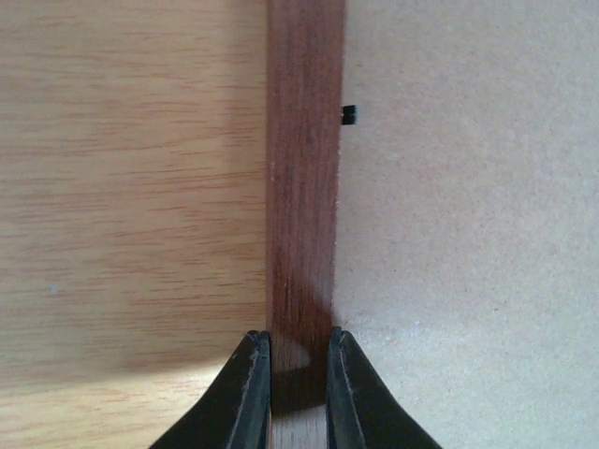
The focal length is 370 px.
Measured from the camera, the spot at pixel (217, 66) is 85 millimetres away.
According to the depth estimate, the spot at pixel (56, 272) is 90 millimetres from the camera.
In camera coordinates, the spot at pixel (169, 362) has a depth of 99 millimetres.
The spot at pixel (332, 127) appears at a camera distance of 82 millimetres.
